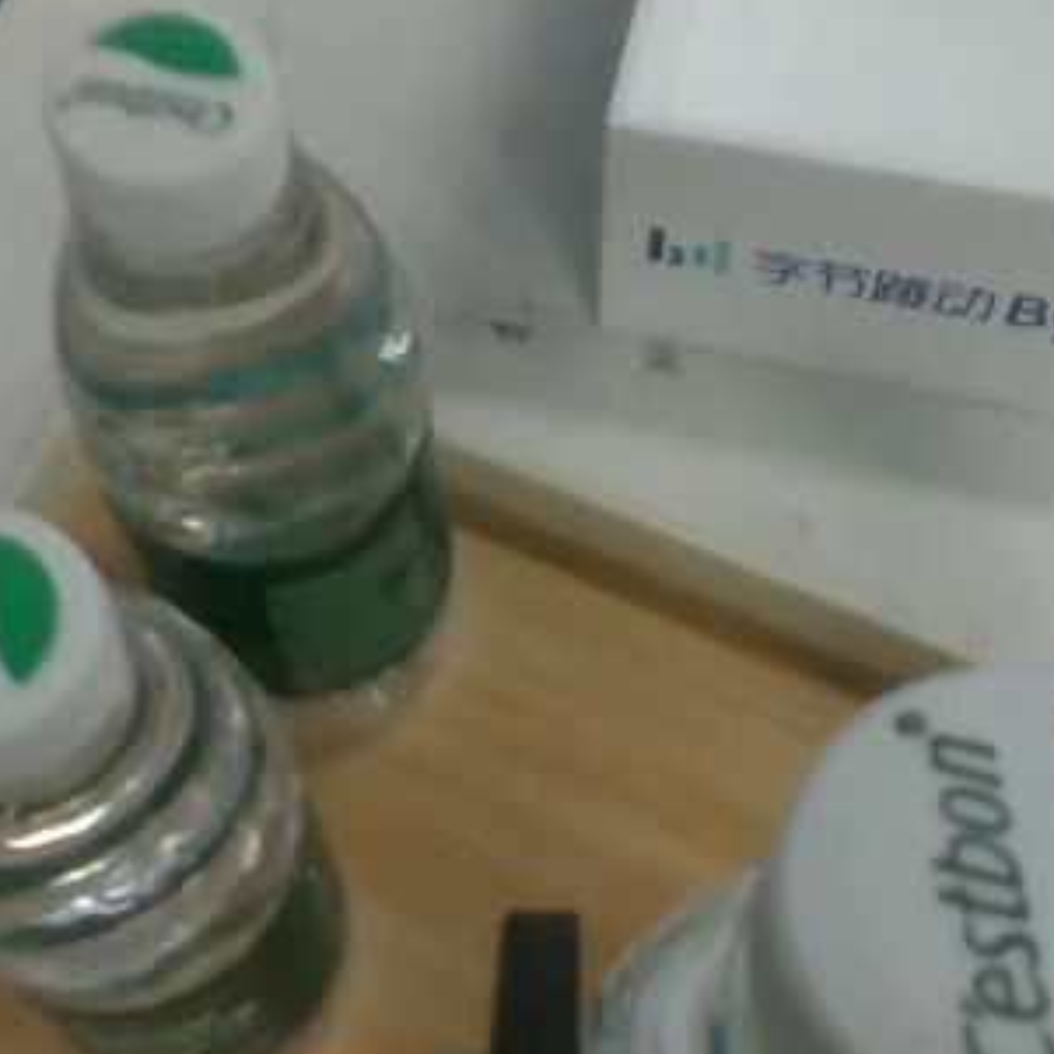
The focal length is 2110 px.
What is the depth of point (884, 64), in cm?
51.0
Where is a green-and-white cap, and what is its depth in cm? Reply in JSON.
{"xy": [166, 124], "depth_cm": 28.7}
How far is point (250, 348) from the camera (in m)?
0.314
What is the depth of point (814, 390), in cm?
47.8
